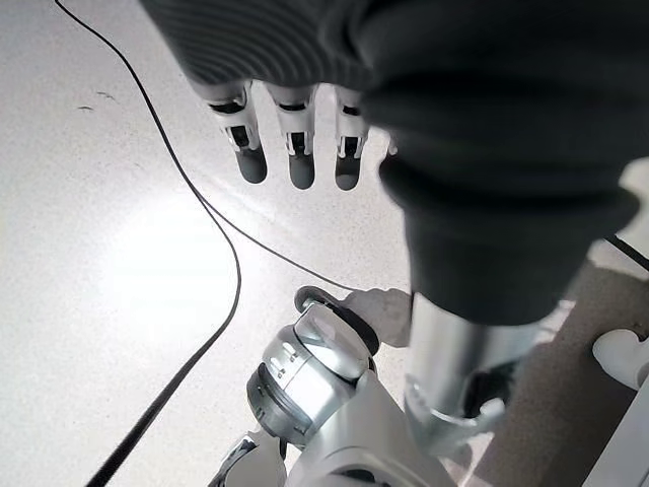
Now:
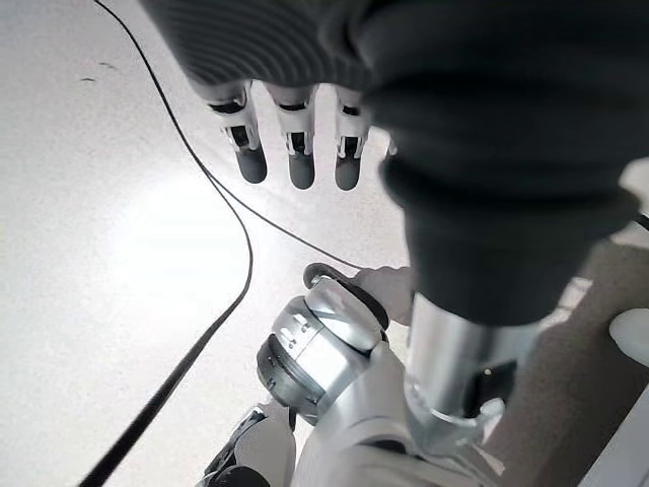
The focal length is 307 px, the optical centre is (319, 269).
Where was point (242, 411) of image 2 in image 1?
[232, 439]
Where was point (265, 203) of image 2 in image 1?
[257, 226]
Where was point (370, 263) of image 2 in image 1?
[361, 285]
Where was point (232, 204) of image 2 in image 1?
[224, 228]
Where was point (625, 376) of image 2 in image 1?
[608, 396]
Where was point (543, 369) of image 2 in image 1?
[530, 390]
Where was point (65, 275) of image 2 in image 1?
[54, 299]
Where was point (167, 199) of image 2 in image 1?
[161, 224]
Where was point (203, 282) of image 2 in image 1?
[194, 306]
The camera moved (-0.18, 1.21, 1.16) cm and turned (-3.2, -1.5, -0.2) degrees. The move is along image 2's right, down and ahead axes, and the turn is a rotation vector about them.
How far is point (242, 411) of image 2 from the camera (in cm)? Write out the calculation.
In image 1: (232, 439)
Lens distortion: small
Corrected for the turn = (232, 439) rotated by (3.2, 1.5, 0.2) degrees = (242, 416)
Parallax in y = 416 - 411 = 5 px, too small to triangulate
Estimated depth ~ 61.9 cm
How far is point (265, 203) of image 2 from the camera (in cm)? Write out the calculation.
In image 1: (257, 226)
Lens distortion: small
Corrected for the turn = (257, 226) rotated by (3.2, 1.5, 0.2) degrees = (265, 208)
Parallax in y = 208 - 203 = 5 px, too small to triangulate
Estimated depth ~ 61.3 cm
